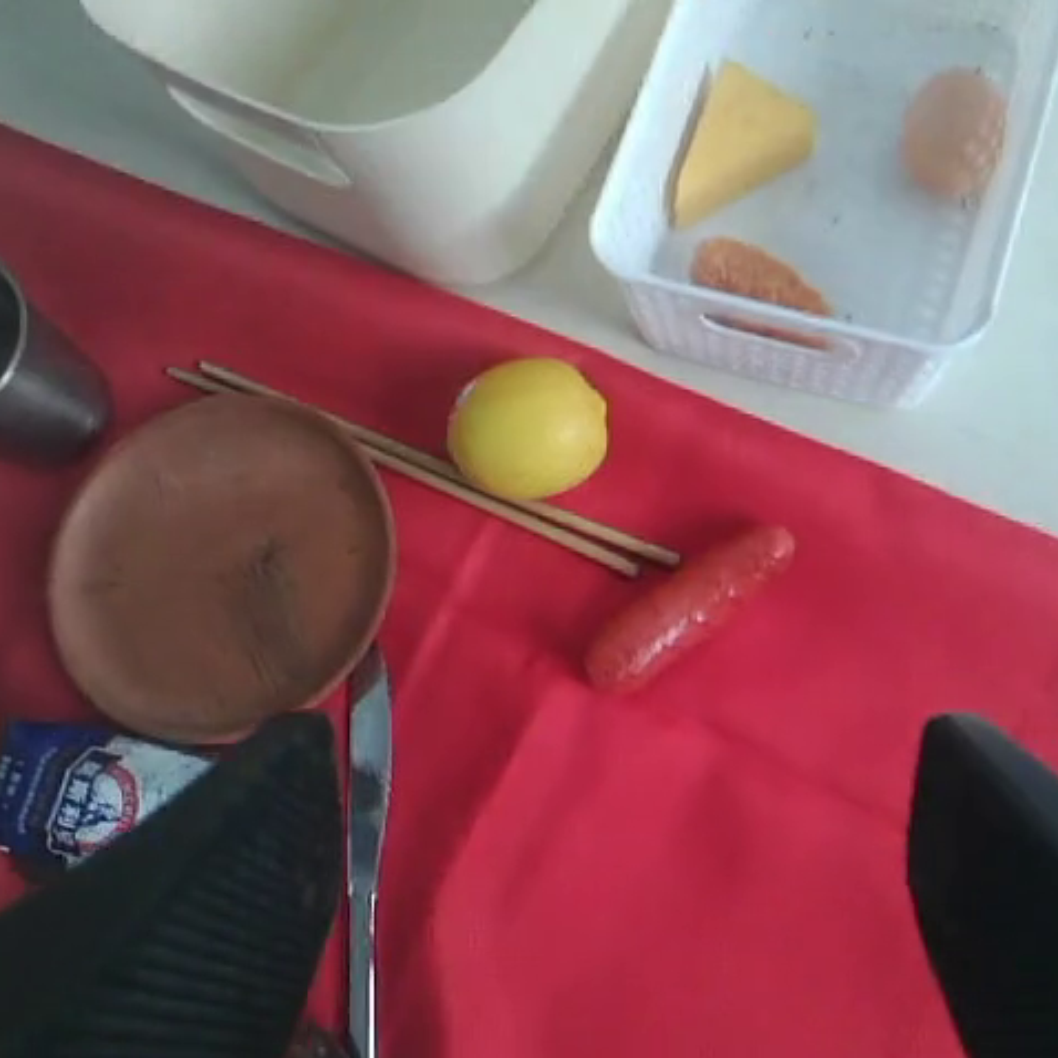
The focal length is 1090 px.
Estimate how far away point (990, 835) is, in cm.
9.9
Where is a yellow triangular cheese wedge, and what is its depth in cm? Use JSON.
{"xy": [755, 131], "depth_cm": 46.7}
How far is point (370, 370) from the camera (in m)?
0.485
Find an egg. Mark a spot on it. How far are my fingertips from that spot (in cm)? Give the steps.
Where the fingertips would meet: pixel (635, 794), depth ≈ 12.0 cm
Egg: pixel (952, 127), depth ≈ 45.3 cm
Ahead = object depth - fingertip depth = 45.3 - 12.0 = 33.3 cm
Right of the fingertips ≈ 13.5 cm
Down from the fingertips ≈ -18.3 cm
Distance = sqrt(ahead^2 + right^2 + down^2) = sqrt(33.3^2 + 13.5^2 + (-18.3)^2) = 40.3 cm
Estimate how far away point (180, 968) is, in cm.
8.1
